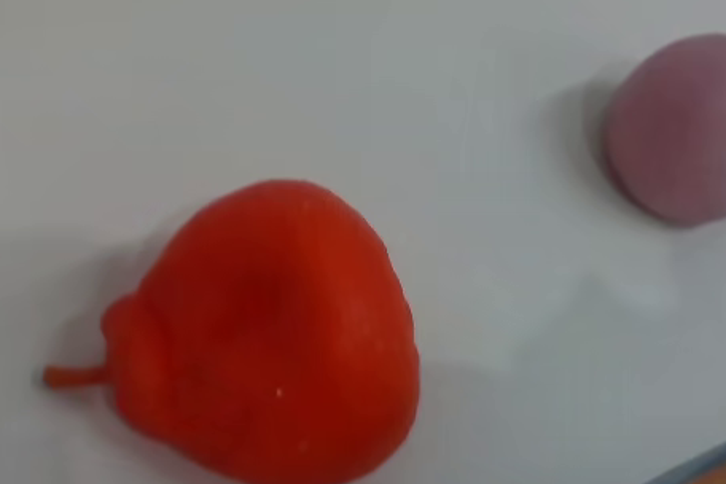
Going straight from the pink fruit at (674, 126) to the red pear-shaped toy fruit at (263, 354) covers 18.4 centimetres.
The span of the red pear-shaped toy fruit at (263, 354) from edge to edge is 8.0 centimetres.
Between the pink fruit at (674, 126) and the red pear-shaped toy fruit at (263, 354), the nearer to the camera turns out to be the red pear-shaped toy fruit.
